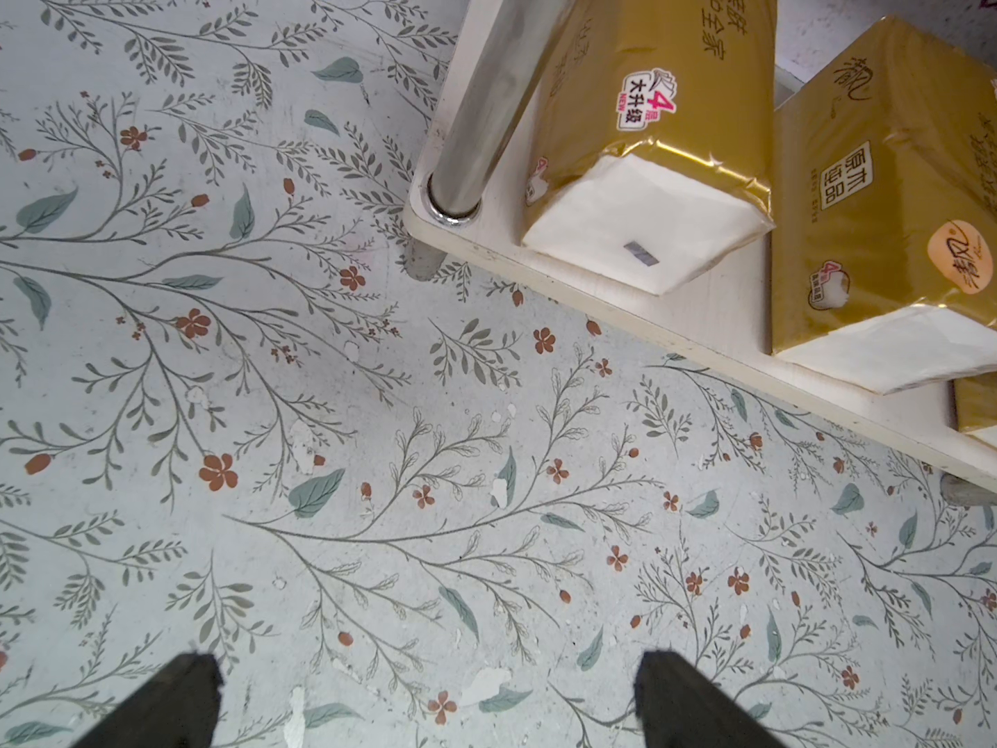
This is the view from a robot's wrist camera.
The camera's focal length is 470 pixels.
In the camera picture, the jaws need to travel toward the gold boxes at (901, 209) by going up.
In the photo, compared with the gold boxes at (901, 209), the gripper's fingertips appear lower.
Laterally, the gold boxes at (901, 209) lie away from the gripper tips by 20.9 cm right.
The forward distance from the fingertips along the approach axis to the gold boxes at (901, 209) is 16.3 cm.
